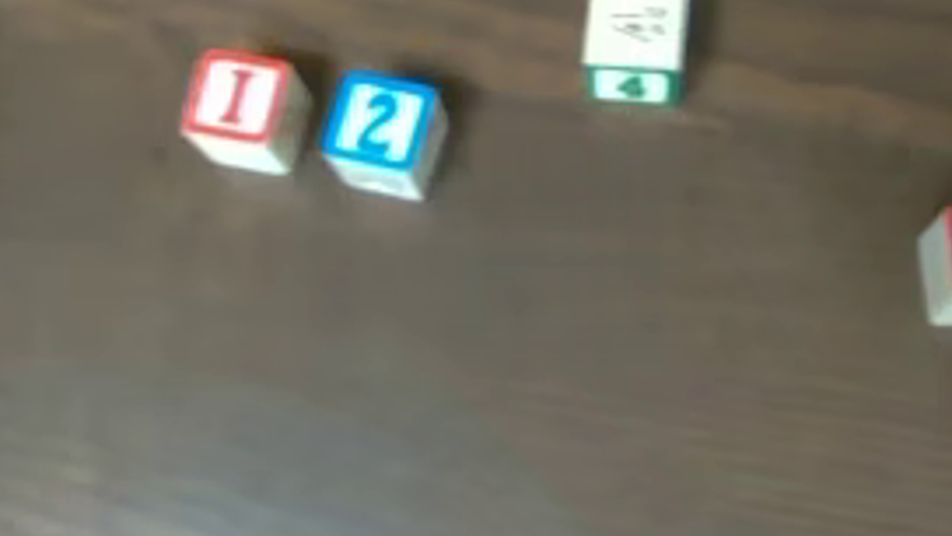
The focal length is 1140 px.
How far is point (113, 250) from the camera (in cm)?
39.6
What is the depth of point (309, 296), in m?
0.382
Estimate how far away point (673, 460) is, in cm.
35.4
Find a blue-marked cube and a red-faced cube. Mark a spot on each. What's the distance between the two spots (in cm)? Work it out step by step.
Blue-marked cube: pixel (379, 134), depth ~ 35.8 cm
Red-faced cube: pixel (246, 106), depth ~ 36.6 cm
Offset across the image ~ 4.5 cm
Depth offset = 36.6 - 35.8 = 0.8 cm
Total distance = sqrt(offset across the image**2 + depth offset**2) = sqrt(4.5**2 + 0.8**2) = 4.6 cm
